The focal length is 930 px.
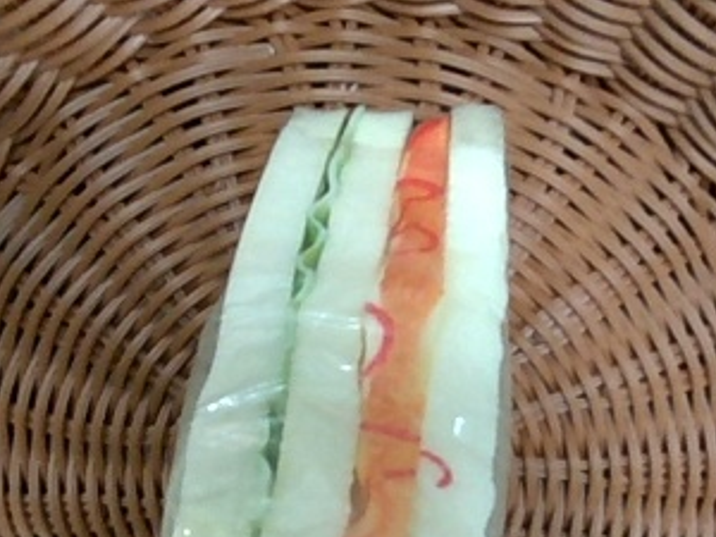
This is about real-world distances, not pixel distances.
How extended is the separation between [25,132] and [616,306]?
0.477 ft

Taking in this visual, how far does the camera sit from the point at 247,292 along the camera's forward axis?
0.171 metres

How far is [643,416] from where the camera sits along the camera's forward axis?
8.70 inches

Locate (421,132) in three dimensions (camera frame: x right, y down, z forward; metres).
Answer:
(0.013, -0.028, 0.197)

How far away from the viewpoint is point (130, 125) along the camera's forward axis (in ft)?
0.725

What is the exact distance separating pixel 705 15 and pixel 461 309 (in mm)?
79

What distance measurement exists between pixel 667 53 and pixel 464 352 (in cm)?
8.5

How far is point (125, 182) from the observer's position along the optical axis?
22.3cm

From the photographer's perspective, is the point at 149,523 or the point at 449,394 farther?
the point at 149,523

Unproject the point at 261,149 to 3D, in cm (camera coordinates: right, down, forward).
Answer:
(-2.2, -2.7, 22.0)

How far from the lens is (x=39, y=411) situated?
22.7 cm

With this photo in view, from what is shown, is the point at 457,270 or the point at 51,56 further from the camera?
the point at 51,56

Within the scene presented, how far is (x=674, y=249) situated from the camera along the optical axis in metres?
0.218

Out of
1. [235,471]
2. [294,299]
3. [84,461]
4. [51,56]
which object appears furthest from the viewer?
[84,461]

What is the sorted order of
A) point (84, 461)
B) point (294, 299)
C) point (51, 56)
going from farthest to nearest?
point (84, 461) > point (51, 56) > point (294, 299)

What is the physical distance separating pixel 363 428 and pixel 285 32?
106 millimetres

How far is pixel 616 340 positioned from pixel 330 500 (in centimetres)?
10.4

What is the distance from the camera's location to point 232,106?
219 millimetres

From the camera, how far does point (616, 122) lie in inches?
8.56

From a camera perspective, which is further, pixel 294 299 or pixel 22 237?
pixel 22 237

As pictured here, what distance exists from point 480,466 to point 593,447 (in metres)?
0.084

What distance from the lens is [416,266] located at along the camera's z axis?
171 mm

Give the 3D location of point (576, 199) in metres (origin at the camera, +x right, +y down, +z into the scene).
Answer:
(0.051, -0.016, 0.217)
